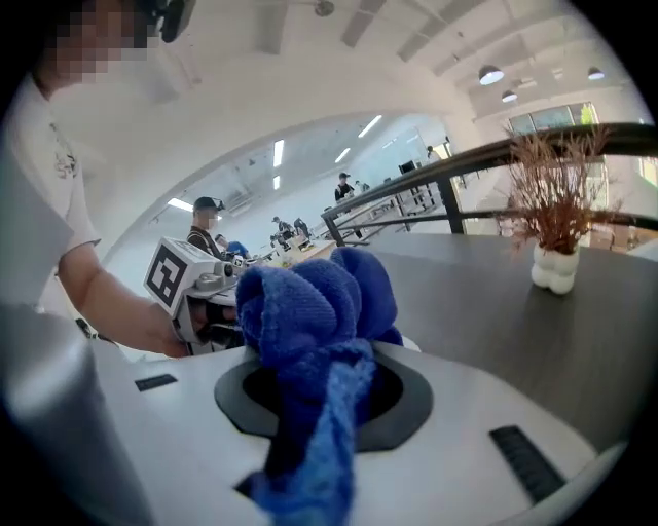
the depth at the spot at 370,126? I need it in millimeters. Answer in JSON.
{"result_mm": 3748}
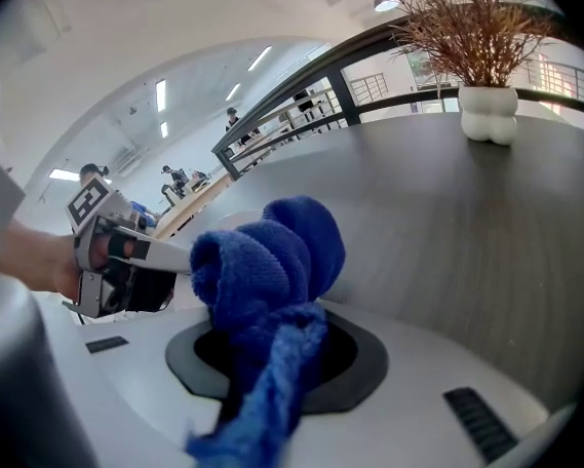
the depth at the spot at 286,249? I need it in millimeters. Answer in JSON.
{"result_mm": 77}
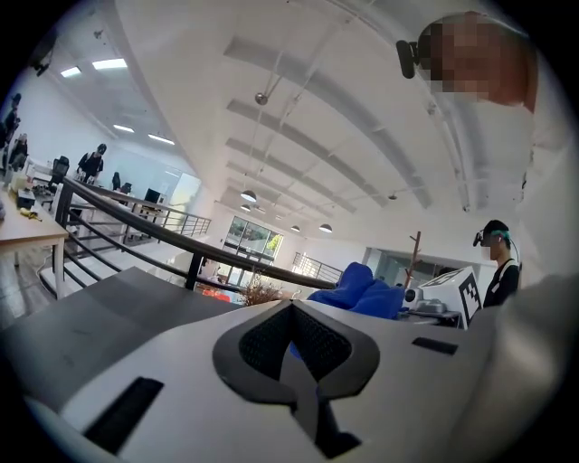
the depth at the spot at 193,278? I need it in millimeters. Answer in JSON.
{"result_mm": 747}
